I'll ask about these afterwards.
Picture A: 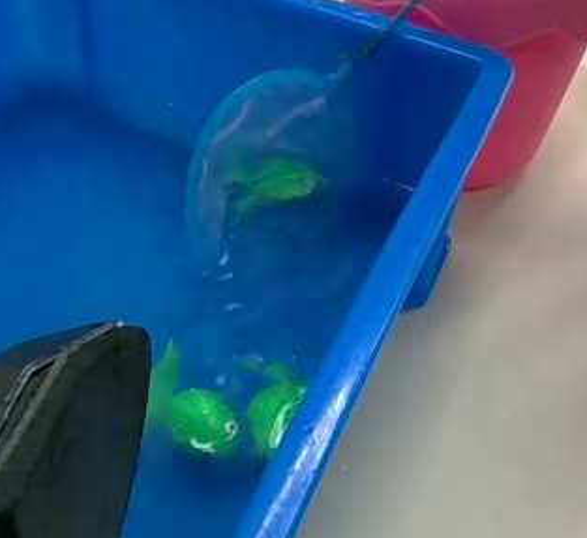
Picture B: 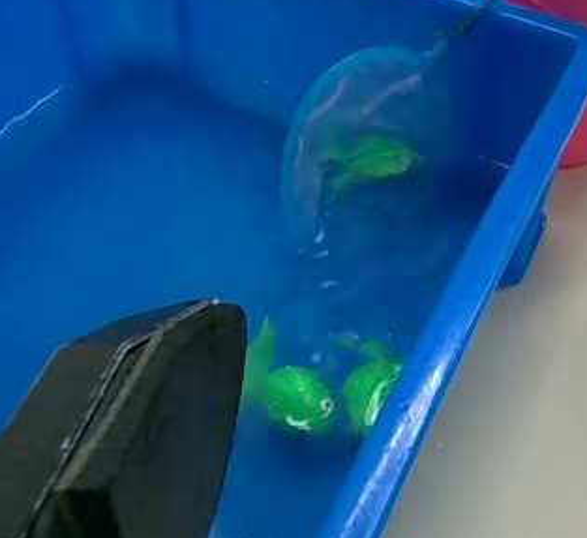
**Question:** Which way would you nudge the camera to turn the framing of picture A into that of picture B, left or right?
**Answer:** left

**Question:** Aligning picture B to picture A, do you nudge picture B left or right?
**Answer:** left

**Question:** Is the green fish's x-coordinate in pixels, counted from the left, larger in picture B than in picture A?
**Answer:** yes

